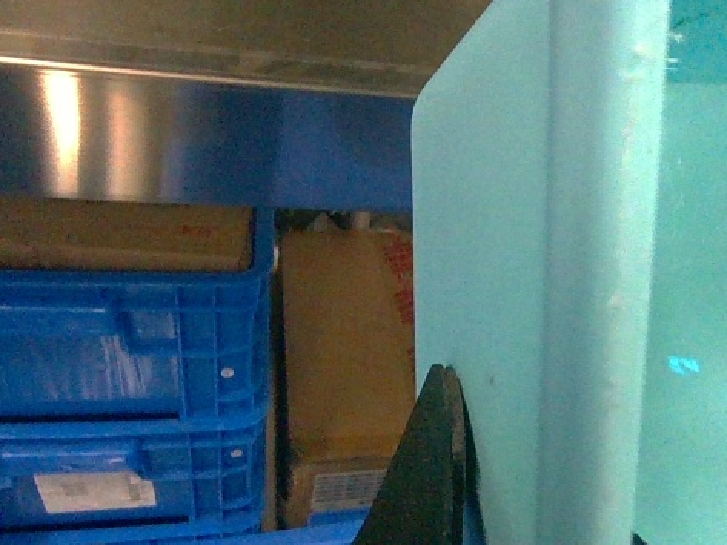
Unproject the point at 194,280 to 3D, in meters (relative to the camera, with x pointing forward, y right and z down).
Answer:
(0.468, -0.123, 0.006)

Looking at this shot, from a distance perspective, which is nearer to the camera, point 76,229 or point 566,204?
point 566,204

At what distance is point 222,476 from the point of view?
58.1 centimetres

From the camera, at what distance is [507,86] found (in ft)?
0.244

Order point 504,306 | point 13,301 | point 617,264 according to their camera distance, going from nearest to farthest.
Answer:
point 617,264
point 504,306
point 13,301

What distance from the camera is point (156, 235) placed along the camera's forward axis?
0.507 meters

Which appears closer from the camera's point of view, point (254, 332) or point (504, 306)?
point (504, 306)

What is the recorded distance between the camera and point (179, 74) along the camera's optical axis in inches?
10.78

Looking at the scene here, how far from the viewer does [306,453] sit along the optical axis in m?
0.715

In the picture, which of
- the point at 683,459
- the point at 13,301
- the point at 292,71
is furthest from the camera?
the point at 13,301

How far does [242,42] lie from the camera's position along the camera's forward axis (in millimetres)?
311

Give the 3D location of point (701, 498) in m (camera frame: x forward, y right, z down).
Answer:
(0.151, 0.084, 0.056)

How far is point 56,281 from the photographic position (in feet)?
1.459

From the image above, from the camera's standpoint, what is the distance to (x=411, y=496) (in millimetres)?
71

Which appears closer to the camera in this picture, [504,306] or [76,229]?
[504,306]

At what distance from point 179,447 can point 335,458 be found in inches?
8.56

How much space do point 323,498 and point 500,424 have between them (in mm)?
701

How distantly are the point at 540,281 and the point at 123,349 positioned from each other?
47.5 centimetres

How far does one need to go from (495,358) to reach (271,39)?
27.2cm

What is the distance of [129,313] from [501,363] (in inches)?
17.24

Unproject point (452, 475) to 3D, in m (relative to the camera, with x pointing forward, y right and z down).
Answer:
(0.074, 0.011, 0.024)

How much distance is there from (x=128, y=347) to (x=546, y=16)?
0.479 meters

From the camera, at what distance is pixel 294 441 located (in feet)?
2.385
